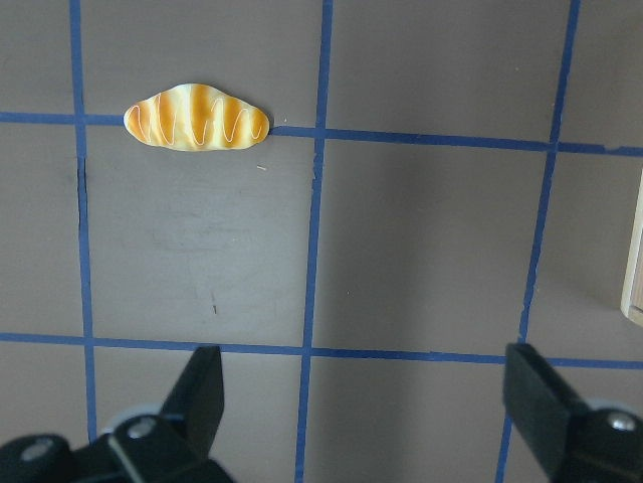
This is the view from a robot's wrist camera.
In this picture, how far from the camera is the point at (491, 414) (cm)? Answer: 53.4
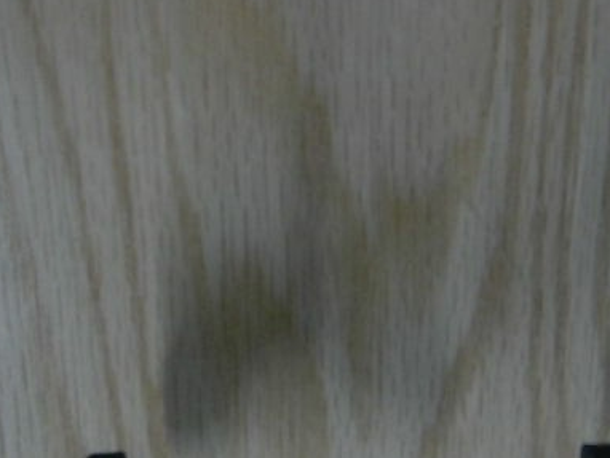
In this picture, how far from the camera is the point at (545, 382) (cm)? Answer: 19.1
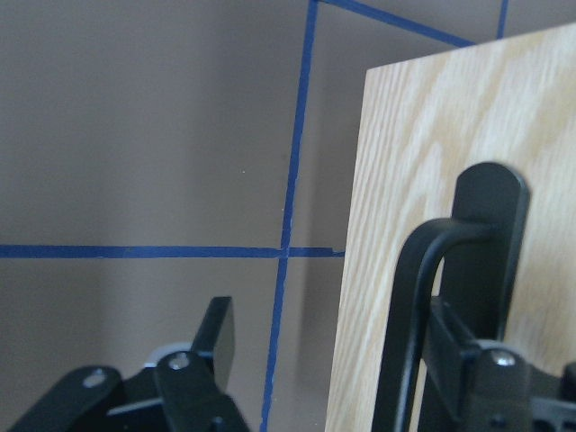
In this picture, how far from the camera is the point at (495, 229) (cm)? Answer: 14.4
